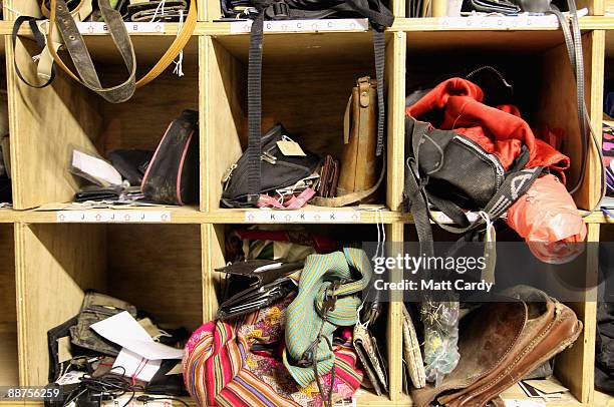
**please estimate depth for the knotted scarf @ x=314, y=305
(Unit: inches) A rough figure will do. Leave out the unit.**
55

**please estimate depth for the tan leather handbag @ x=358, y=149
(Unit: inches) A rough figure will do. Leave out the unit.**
58

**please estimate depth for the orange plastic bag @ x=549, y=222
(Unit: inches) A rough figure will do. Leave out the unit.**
51

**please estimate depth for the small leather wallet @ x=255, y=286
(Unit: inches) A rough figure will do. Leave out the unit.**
57

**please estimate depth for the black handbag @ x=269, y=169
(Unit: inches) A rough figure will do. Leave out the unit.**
61

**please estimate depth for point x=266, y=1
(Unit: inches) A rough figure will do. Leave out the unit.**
57

